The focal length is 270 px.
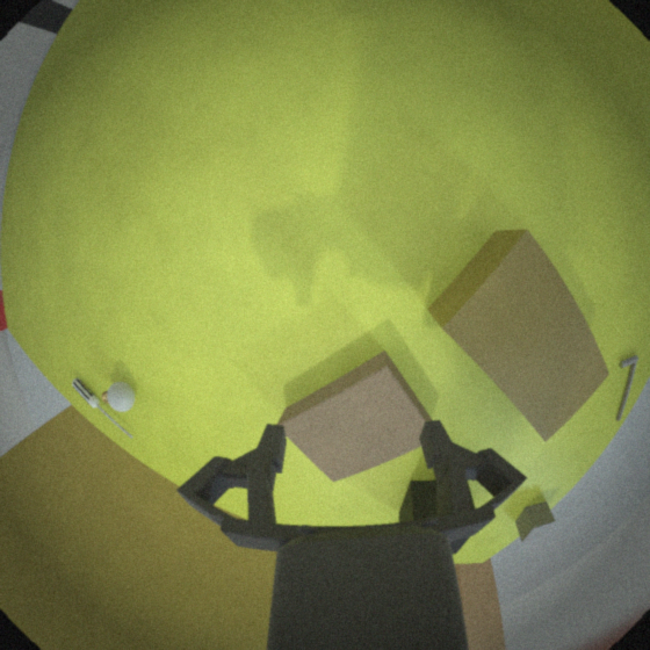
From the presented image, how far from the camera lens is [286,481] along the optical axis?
0.203 meters

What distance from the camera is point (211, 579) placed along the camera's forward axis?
31.7 centimetres

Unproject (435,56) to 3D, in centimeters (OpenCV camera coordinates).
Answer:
(6.6, -16.0, 9.1)

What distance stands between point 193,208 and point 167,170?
0.130 feet

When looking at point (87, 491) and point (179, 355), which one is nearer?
point (179, 355)

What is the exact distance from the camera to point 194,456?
0.217 meters

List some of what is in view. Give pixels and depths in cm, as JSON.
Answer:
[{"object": "block", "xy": [524, 330], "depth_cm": 10.2}, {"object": "bulb", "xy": [120, 396], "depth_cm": 18.4}, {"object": "screwdriver", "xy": [93, 399], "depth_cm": 22.0}, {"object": "box", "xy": [356, 420], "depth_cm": 14.5}]

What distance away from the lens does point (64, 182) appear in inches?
6.09

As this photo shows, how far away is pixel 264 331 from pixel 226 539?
21.64 inches

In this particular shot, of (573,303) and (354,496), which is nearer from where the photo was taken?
(573,303)

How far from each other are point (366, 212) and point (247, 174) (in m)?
0.072

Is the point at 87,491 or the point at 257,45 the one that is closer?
the point at 257,45

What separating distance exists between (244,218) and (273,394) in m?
0.114

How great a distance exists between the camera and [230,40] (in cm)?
10.2

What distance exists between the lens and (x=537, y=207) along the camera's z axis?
110 millimetres

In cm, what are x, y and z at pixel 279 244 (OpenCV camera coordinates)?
(-2.6, -4.5, 14.4)

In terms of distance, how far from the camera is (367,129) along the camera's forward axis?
116mm

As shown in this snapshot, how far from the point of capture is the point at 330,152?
12.4 centimetres
